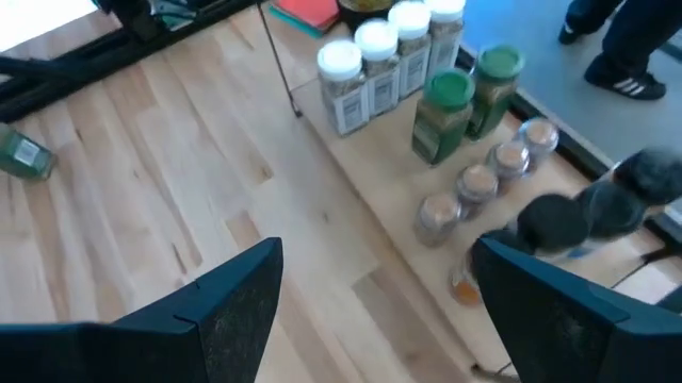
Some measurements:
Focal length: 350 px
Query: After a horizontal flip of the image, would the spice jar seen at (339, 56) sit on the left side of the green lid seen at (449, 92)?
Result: No.
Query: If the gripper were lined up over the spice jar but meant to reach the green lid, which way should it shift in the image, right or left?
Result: Right.
